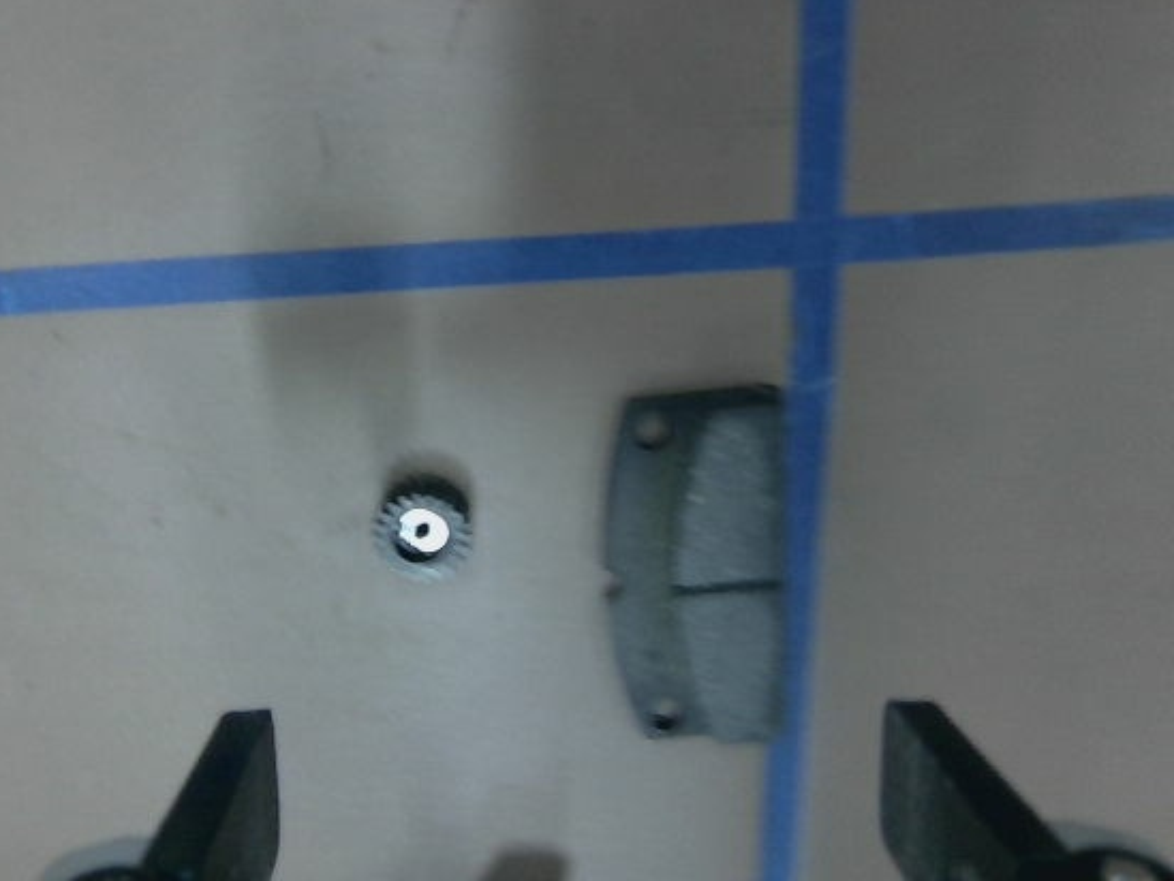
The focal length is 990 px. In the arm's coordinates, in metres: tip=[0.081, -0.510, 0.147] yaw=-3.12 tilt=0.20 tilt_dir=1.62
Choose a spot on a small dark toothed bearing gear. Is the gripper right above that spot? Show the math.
Small dark toothed bearing gear: at (426, 516)
Where the gripper would land: (544, 504)
Offset right in the image ≈ -0.028 m
Offset up in the image ≈ -0.001 m
Image right, in the arm's axes = (cos(yaw), sin(yaw)) = (cos(-3.12), sin(-3.12)) = (-1.000, -0.022)
Image up, in the arm's axes = (-sin(yaw), cos(yaw)) = (0.022, -1.000)
Move = offset right × image right + offset up × image up = -0.028 × (-1.000, -0.022) + (-0.001) × (0.022, -1.000) = (0.028, 0.002) m
Goal = tip + move = (0.081, -0.510) + (0.028, 0.002) = (0.109, -0.508) m
Distance to move = √(0.028² + 0.002²) = 0.028 m
Lined up (within 0.02 m)? 0.028 ≥ 0.02, so no
